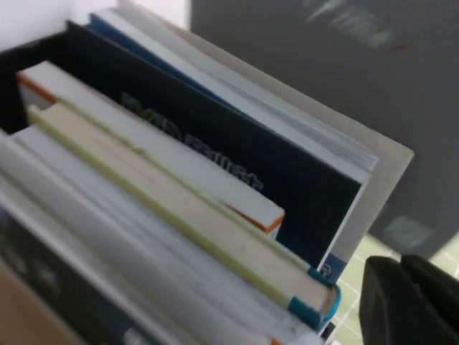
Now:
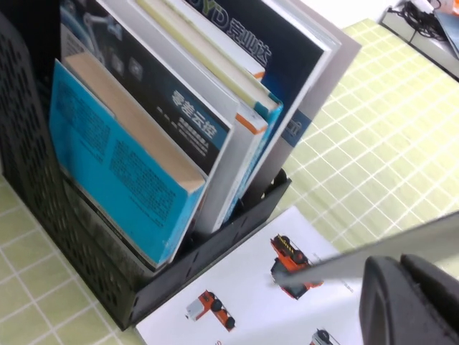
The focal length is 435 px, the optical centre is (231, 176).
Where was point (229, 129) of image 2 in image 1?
out of view
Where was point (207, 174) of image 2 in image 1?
out of view
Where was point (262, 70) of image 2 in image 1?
[281, 213]
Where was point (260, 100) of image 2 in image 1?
[298, 293]
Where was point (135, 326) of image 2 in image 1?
out of view
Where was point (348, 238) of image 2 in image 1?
out of view
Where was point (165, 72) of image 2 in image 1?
[100, 292]
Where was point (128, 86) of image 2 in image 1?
[44, 299]
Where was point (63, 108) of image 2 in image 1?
out of view
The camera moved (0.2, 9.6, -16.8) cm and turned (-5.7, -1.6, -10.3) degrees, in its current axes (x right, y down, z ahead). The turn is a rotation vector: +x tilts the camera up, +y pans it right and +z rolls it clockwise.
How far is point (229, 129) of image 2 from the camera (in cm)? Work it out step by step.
Match in image 1: out of view, so can't triangulate
Estimated depth ≈ 31.2 cm
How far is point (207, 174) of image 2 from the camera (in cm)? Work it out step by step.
Match in image 1: out of view, so can't triangulate
Estimated depth ≈ 34.7 cm
